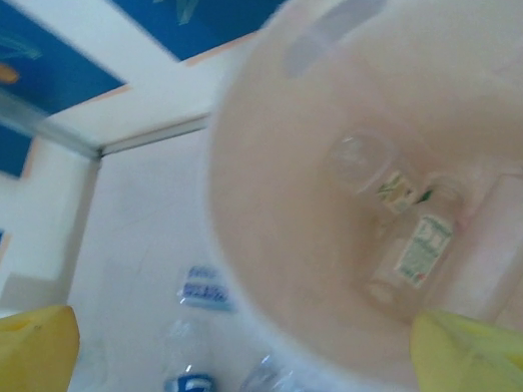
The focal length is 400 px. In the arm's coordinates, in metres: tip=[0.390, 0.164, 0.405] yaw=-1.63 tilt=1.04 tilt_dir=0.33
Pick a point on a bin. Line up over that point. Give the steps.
Bin: at (321, 196)
Going straight down, the gripper lands at: (458, 365)
Error right in the image ≈ -0.065 m
Error up in the image ≈ 0.139 m
Image right, in the arm's axes = (cos(yaw), sin(yaw)) = (cos(-1.63), sin(-1.63)) = (-0.059, -0.998)
Image up, in the arm's axes = (-sin(yaw), cos(yaw)) = (0.998, -0.059)
Move = error right × image right + error up × image up = -0.065 × (-0.059, -0.998) + 0.139 × (0.998, -0.059) = (0.143, 0.057) m
Goal = tip + move = (0.390, 0.164) + (0.143, 0.057) = (0.533, 0.221) m
Length of the move = √(0.143² + 0.057²) = 0.154 m
Lined up before the move (within 0.02 m)? 0.154 ≥ 0.02, so no
